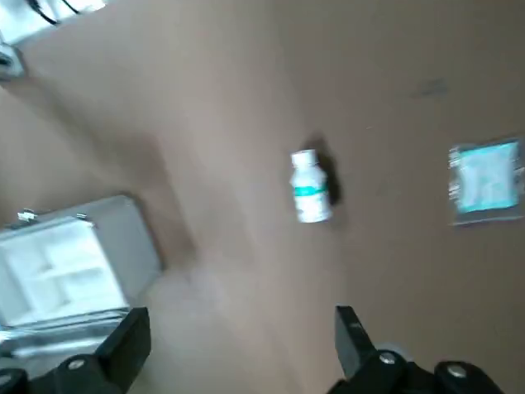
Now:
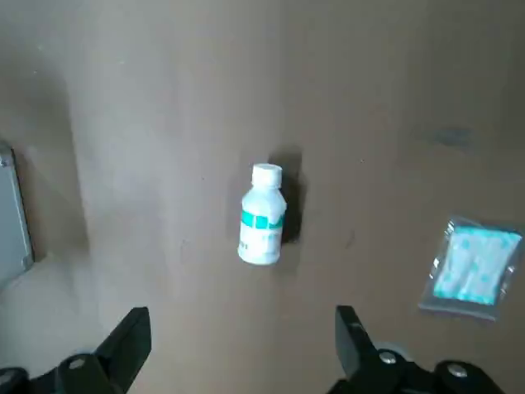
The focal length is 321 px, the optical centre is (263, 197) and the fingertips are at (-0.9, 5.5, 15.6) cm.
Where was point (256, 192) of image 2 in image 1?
[299, 171]
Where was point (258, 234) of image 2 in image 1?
[309, 199]
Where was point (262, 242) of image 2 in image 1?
[314, 205]
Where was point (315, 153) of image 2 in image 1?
[335, 132]
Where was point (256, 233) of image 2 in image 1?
[307, 198]
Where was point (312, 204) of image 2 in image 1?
[345, 169]
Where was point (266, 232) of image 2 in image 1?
[314, 196]
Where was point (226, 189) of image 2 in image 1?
[278, 177]
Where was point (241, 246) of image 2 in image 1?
[299, 212]
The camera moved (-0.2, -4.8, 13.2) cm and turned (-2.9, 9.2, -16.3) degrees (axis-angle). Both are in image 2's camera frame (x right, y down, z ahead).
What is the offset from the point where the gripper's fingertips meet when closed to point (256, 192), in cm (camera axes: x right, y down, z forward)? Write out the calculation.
Same point in image 1: (299, 171)
Lens distortion: small
Corrected for the turn = (299, 171) rotated by (2.9, -9.2, 16.3) degrees = (256, 159)
Shift in y = 159 - 192 = -33 px
Pixels from centre = 159 - 197 = -38 px
Depth = (focal length * move down - pixels from centre * move ahead) / shift = (321 * (-4.8) - (-38) * 13.2) / (-33) = (-1540.8 - (-501.6)) / (-33) = -1039.2 / (-33) = 31.5 cm
Right of the camera = (x - centre x) * depth / focal length = (256 - 263) * 31.5 / 321 = -0.7 cm
Down from the camera = (y - centre y) * depth / focal length = (192 - 197) * 31.5 / 321 = -0.5 cm
From the fingertips = (right, down, depth) - fingertips = (-0.7, -0.5, 31.5) - (-0.9, 5.5, 15.6) = (0.2, -6.0, 15.9) cm
If I closed now, would that point be between the fingertips? no
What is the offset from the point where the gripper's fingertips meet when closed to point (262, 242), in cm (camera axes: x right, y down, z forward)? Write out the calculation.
Same point in image 1: (314, 205)
Lens distortion: small
Corrected for the turn = (314, 205) rotated by (2.9, -9.2, 16.3) degrees = (261, 196)
Shift in y = 196 - 242 = -46 px
Pixels from centre = 196 - 197 = -1 px
Depth = (focal length * move down - pixels from centre * move ahead) / shift = (321 * (-4.8) - (-1) * 13.2) / (-46) = (-1540.8 - (-13.2)) / (-46) = -1527.6 / (-46) = 33.2 cm
Right of the camera = (x - centre x) * depth / focal length = (262 - 263) * 33.2 / 321 = -0.1 cm
Down from the camera = (y - centre y) * depth / focal length = (242 - 197) * 33.2 / 321 = 4.7 cm
From the fingertips = (right, down, depth) - fingertips = (-0.1, 4.7, 33.2) - (-0.9, 5.5, 15.6) = (0.8, -0.8, 17.6) cm
If I closed now, would that point be between the fingertips? no
